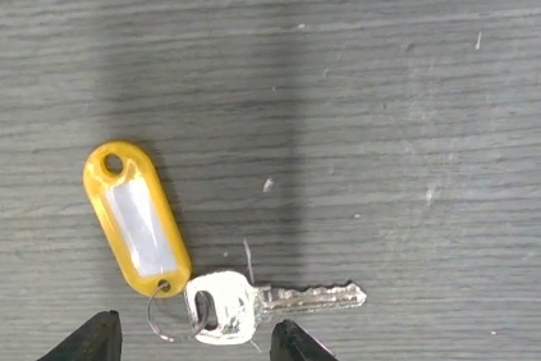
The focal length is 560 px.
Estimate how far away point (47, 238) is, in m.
0.17
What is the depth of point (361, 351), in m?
0.17
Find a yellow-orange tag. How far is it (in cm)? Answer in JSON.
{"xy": [122, 186], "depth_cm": 15.7}
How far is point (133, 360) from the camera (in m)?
0.18
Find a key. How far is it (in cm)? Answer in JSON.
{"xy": [250, 305], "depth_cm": 17.0}
